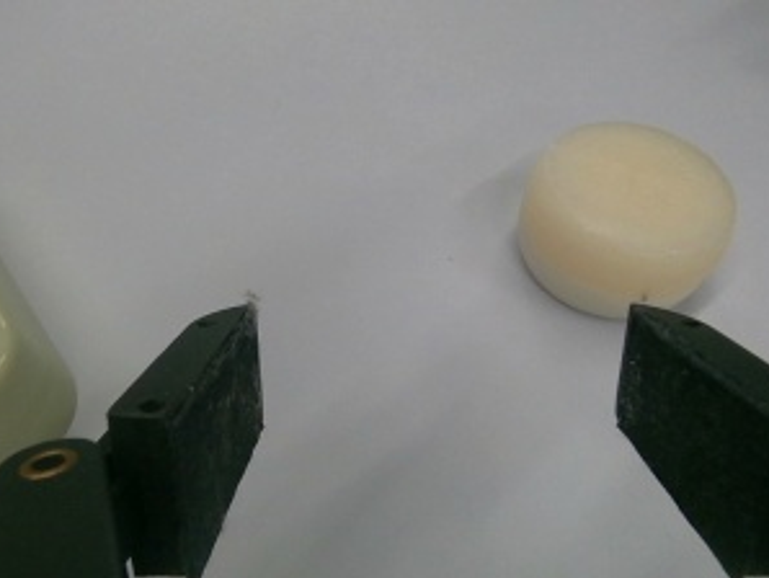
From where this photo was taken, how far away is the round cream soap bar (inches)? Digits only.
6.7
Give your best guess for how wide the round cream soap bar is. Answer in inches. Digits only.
2.5
